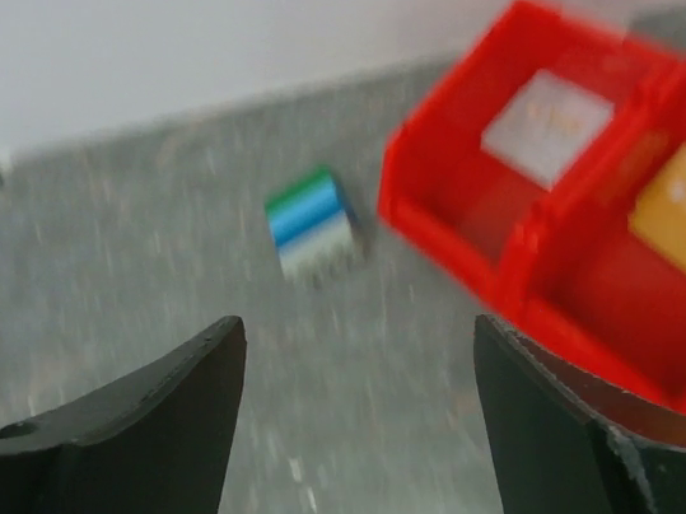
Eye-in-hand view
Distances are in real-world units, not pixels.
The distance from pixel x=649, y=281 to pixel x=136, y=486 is 13.5 inches.
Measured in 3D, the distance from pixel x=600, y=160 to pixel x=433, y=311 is 6.2 inches.
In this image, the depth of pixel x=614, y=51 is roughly 13.2 inches.
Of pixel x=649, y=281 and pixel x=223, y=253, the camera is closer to pixel x=649, y=281.
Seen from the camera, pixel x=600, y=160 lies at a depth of 12.0 inches.
